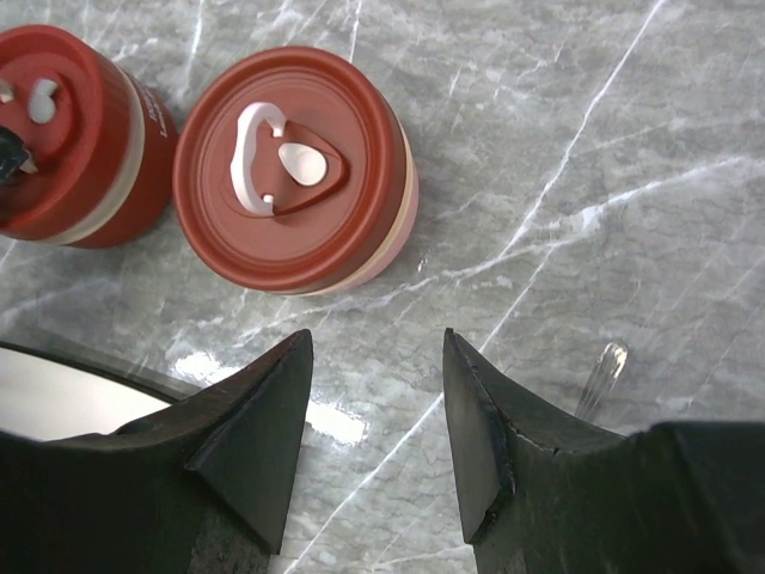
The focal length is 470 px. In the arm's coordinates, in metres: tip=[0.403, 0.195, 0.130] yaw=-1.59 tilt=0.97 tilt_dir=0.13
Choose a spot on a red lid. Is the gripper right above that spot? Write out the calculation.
Red lid: pixel (328, 226)
Spot straight below the gripper: (430, 334)
Gap right in the image ~ -0.036 m
Gap up in the image ~ 0.049 m
Image right, in the arm's axes = (cos(yaw), sin(yaw)) = (cos(-1.59), sin(-1.59)) = (-0.019, -1.000)
Image up, in the arm's axes = (-sin(yaw), cos(yaw)) = (1.000, -0.019)
Move = gap right * image right + gap up * image up = -0.036 * (-0.019, -1.000) + 0.049 * (1.000, -0.019) = (0.050, 0.035) m
New position = tip + move = (0.403, 0.195) + (0.050, 0.035) = (0.453, 0.230) m
Length of the move = sqrt(0.050**2 + 0.035**2) = 0.061 m
Lined up (within 0.02 m)? 0.061 >= 0.02, so no
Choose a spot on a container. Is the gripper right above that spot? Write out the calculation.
Container: pixel (99, 136)
Spot straight below the gripper: (430, 334)
Gap right in the image ~ -0.157 m
Gap up in the image ~ 0.100 m
Image right, in the arm's axes = (cos(yaw), sin(yaw)) = (cos(-1.59), sin(-1.59)) = (-0.019, -1.000)
Image up, in the arm's axes = (-sin(yaw), cos(yaw)) = (1.000, -0.019)
Move = gap right * image right + gap up * image up = -0.157 * (-0.019, -1.000) + 0.100 * (1.000, -0.019) = (0.103, 0.155) m
New position = tip + move = (0.403, 0.195) + (0.103, 0.155) = (0.506, 0.350) m
Length of the move = sqrt(0.103**2 + 0.155**2) = 0.186 m
Lined up (within 0.02 m)? 0.186 >= 0.02, so no
